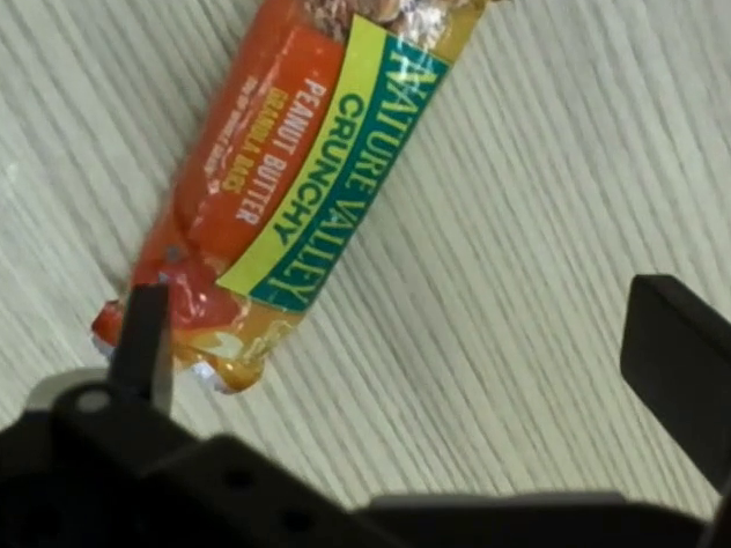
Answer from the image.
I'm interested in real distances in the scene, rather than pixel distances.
The point at <724, 19> lies at a distance from the point at <293, 505> of about 7.1 inches.
Seen from the camera, of the point at <640, 409> and the point at <724, 19> the further one is the point at <640, 409>.
For the point at <497, 29> versus the point at <293, 505>, the deeper object is the point at <497, 29>.
The depth of the point at <715, 429> is 5.6 inches.
The distance between the lens and the point at <482, 142> is 8.6 inches.
The camera sees the point at <45, 459> at a depth of 4.3 inches.
